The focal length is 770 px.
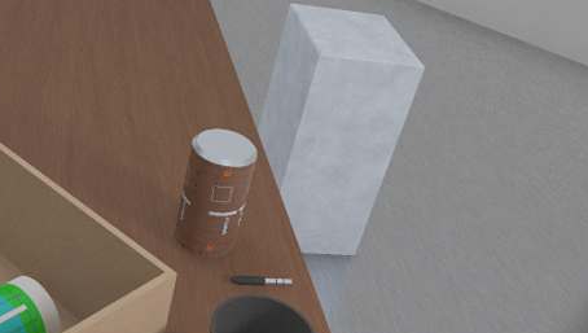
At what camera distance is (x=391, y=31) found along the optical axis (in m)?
1.93

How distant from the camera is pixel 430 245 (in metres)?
2.22

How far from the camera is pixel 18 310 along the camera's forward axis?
0.58 meters

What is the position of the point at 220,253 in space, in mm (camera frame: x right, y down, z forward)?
(-77, 91, 800)

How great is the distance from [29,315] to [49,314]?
0.060 feet

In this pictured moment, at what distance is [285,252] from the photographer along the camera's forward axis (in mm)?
843

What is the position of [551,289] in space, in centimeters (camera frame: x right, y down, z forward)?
(69.9, 33.8, 218.2)

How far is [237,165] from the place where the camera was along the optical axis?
2.431 ft

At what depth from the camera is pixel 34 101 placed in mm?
976

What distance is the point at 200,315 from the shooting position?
72.6 cm

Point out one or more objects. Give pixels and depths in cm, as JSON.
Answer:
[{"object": "plug", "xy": [259, 280], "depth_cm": 77.8}]

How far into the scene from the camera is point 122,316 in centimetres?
54.9
